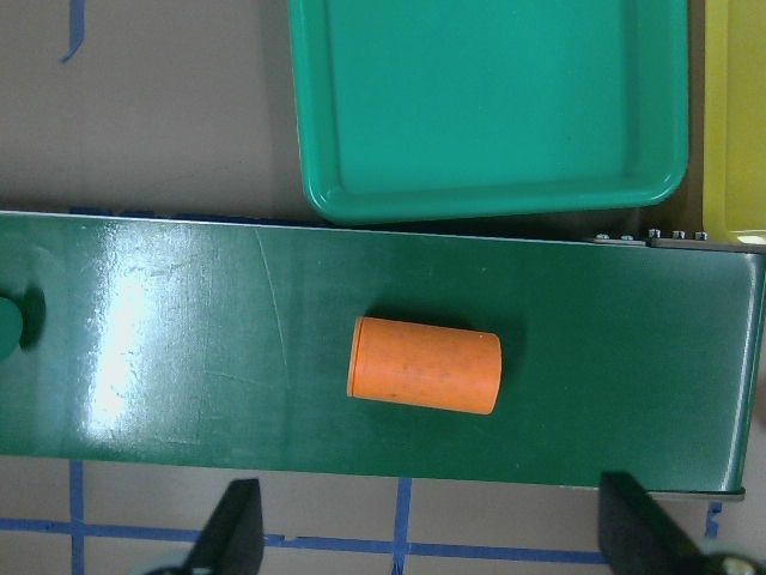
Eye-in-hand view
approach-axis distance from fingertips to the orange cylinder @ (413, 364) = 5.8 in
